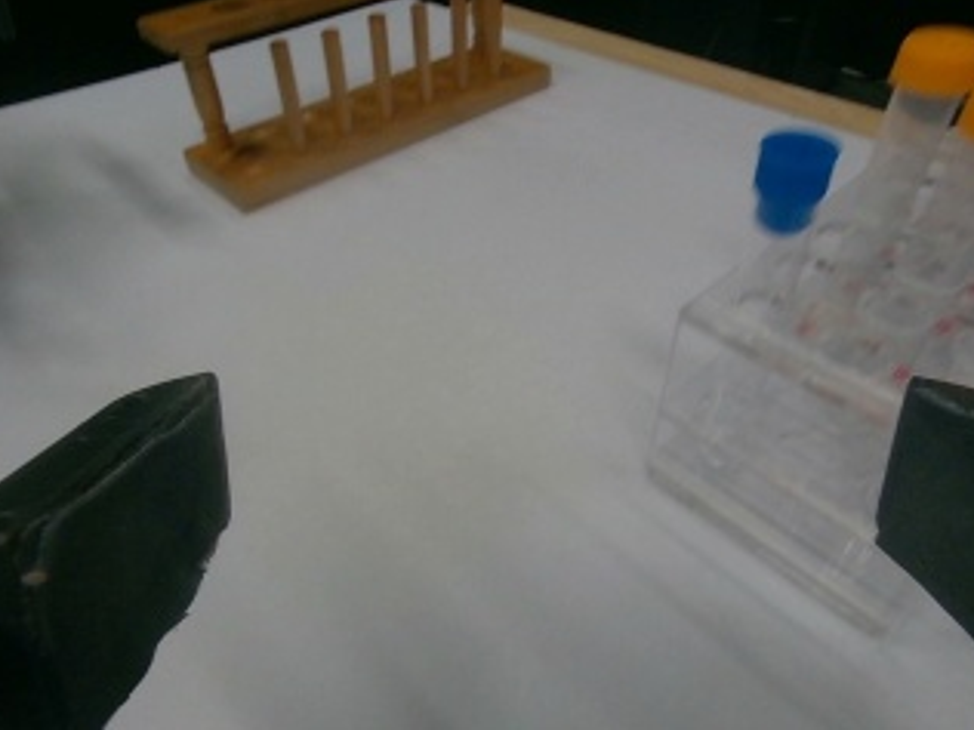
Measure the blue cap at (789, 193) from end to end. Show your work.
Real span: about 2.2 cm
Edges: (781, 231), (803, 132)
Span in the image = sqrt((803 - 781)^2 + (231 - 132)^2) = 101 px
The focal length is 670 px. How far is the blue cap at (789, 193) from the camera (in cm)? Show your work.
Distance = focal length * real span / span in the image = 670 * 2.2 / 101 = 14.6 cm
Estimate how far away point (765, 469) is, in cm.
18.5
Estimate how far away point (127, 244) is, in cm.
33.7
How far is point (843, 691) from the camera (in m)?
0.173
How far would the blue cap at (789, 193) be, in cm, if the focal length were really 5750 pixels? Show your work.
Distance = focal length * real span / span in the image = 5750 * 2.2 / 101 = 125.2 cm
